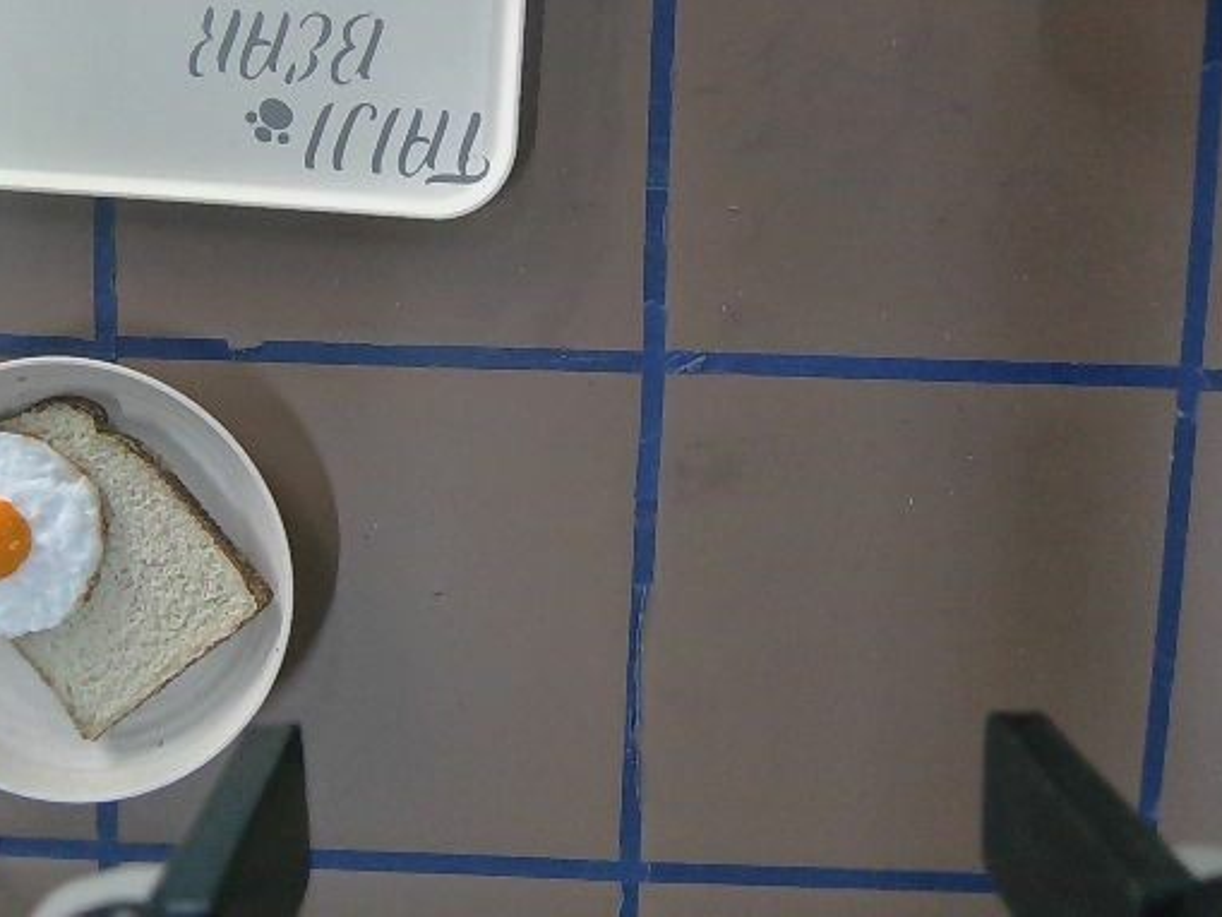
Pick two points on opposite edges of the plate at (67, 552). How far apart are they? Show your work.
Actual size ≈ 20.1 cm
Endpoints: (67, 358), (67, 800)
Apparent size = 800 - 358 = 442 px
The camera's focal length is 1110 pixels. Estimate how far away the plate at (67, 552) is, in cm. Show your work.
Depth = focal length · actual size / apparent size = 1110 · 20.1 / 442 = 50.5 cm
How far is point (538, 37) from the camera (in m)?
0.483
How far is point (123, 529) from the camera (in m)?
0.488
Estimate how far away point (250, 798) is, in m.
0.124
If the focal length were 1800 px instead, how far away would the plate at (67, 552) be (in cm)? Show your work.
Depth = focal length · actual size / apparent size = 1800 · 20.1 / 442 = 81.9 cm
